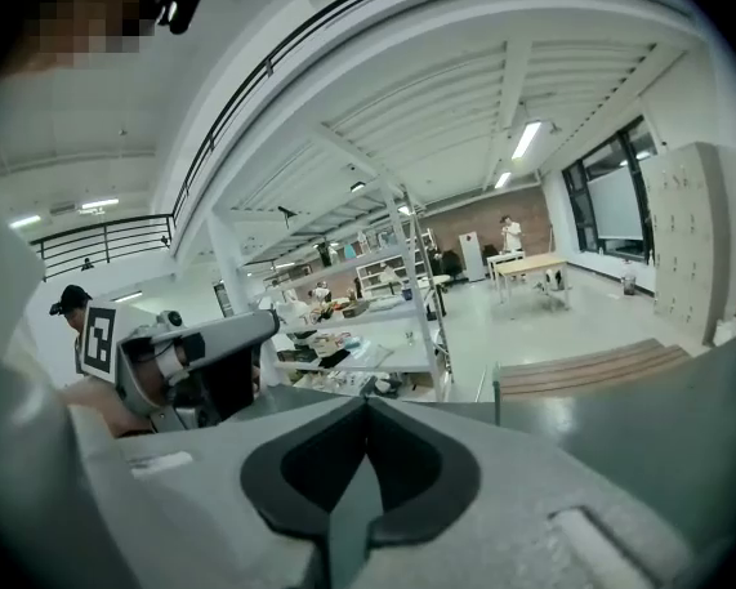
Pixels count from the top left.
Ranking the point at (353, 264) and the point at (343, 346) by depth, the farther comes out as the point at (343, 346).
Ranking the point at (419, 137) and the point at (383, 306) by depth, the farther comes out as the point at (419, 137).
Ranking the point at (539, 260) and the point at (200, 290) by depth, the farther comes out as the point at (200, 290).
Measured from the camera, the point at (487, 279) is 5.58 m away.
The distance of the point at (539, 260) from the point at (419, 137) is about 2.64 m.
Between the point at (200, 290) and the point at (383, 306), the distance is 5.44 m.
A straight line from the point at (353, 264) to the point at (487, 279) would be 5.76 m long.
